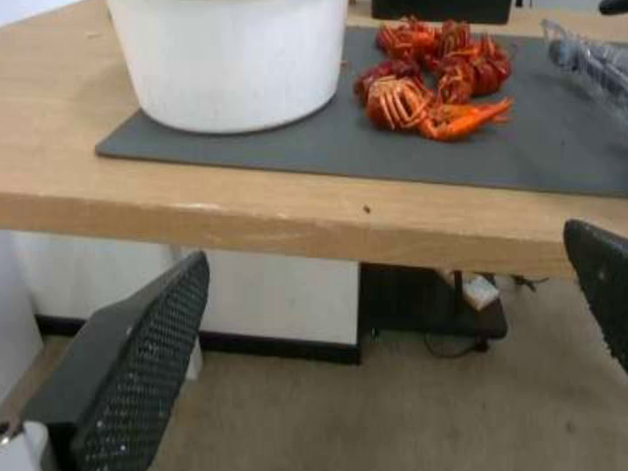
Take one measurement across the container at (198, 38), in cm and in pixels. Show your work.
Physical span ≈ 18.5 cm
Edge pixels: (119, 38), (342, 38)
Span in pixels = 342 - 119 = 223 px
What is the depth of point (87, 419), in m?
0.067
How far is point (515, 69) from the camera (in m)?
0.512
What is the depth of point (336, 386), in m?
1.174
